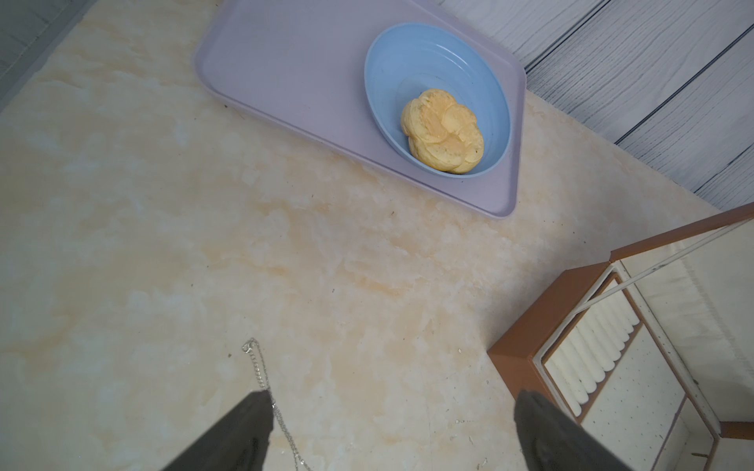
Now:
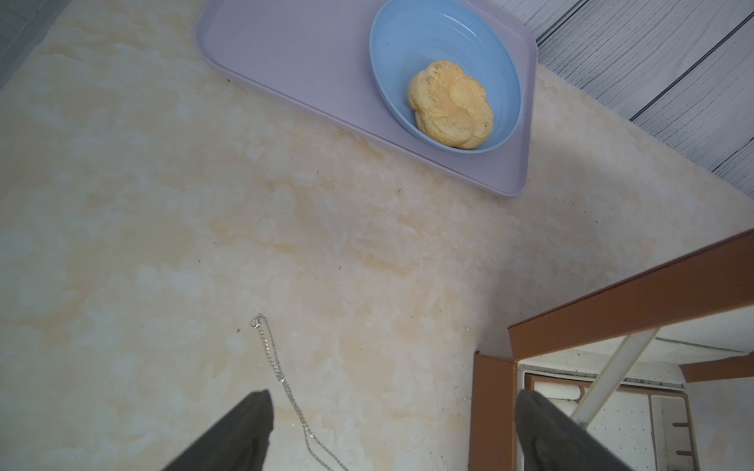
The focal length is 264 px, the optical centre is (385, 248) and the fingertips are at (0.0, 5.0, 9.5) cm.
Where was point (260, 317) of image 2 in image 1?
[252, 341]
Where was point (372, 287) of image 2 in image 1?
[365, 310]
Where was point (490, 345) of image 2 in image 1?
[482, 366]
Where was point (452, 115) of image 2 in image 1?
[444, 142]
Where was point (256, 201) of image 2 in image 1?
[250, 224]
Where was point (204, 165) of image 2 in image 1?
[199, 189]
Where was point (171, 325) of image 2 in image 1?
[161, 350]
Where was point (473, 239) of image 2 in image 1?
[465, 260]
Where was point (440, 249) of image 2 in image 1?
[432, 270]
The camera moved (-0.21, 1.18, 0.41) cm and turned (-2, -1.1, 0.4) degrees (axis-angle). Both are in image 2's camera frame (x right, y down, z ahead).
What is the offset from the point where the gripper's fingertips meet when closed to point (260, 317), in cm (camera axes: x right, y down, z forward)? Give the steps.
Same point in image 1: (252, 341)
Lens distortion: small, but non-square pixels can throw off triangulation
Depth by eye ≈ 22.1 cm
Right of the camera ≈ -10.5 cm
Down from the camera ≈ 5.4 cm
From the fingertips = (right, down, depth) - fingertips = (-10.5, 5.4, 22.1) - (0.0, 5.0, 9.5) = (-10.5, 0.4, 12.6) cm
Would the fingertips close on that exact spot? no
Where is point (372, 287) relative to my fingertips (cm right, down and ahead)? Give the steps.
Same point in image 1: (365, 310)
Lens distortion: small, but non-square pixels can throw off triangulation
Depth by eye ≈ 25.6 cm
Right of the camera ≈ -1.3 cm
Down from the camera ≈ 3.6 cm
From the fingertips = (right, down, depth) - fingertips = (-1.3, 3.6, 25.6) - (0.0, 5.0, 9.5) = (-1.3, -1.4, 16.1) cm
Would the fingertips close on that exact spot? no
